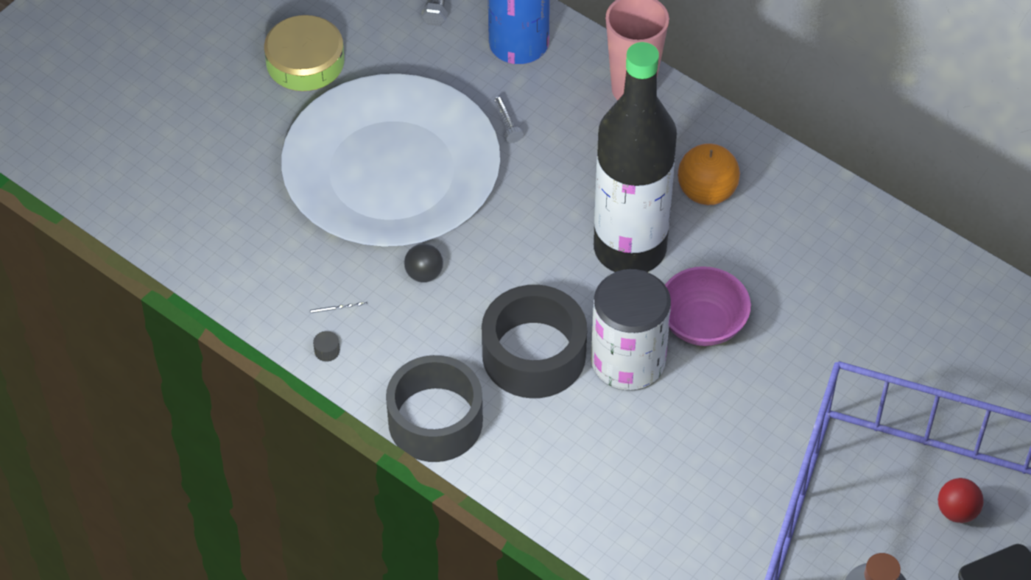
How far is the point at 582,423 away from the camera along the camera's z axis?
2.32m

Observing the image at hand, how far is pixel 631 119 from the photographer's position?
2.24 meters

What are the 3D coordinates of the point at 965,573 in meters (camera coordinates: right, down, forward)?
(0.420, 0.265, 2.212)

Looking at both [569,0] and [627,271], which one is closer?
[627,271]

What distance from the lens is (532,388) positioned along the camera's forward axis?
2.32m

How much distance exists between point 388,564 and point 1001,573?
69.7 cm

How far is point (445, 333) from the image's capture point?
2.38 meters

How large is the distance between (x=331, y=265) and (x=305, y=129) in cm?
16.6

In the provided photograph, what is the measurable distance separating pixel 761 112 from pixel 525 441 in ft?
2.59

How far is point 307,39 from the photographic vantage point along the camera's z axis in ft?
8.38

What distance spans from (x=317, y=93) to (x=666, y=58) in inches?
23.64

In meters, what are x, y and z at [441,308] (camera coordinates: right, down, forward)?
(-0.075, 0.018, 2.395)

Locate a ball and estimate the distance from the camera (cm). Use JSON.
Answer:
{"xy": [423, 263], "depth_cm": 238.2}

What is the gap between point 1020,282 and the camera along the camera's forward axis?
7.913 feet

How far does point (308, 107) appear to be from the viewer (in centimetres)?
251.3

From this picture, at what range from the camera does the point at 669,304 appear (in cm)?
226.6

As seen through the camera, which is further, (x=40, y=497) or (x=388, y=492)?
(x=40, y=497)

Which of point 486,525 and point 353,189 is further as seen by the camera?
point 353,189

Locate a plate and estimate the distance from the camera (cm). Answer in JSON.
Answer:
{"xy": [390, 160], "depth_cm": 249.8}
